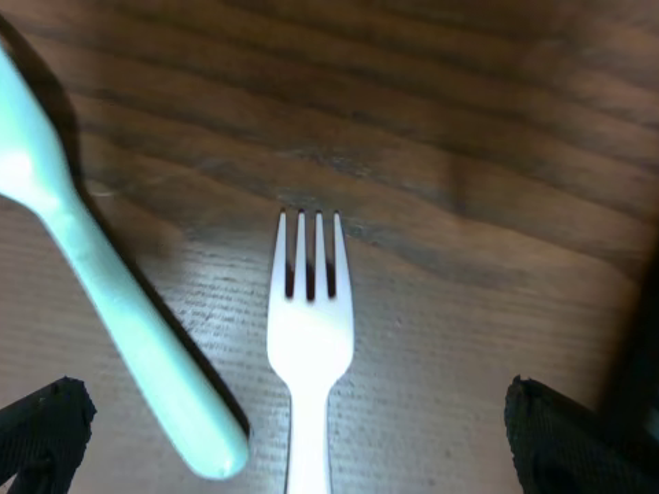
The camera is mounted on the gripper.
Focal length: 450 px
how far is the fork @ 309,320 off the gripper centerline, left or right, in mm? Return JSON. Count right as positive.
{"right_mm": 6}
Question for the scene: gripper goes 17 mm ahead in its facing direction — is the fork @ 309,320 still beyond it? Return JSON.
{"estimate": true}
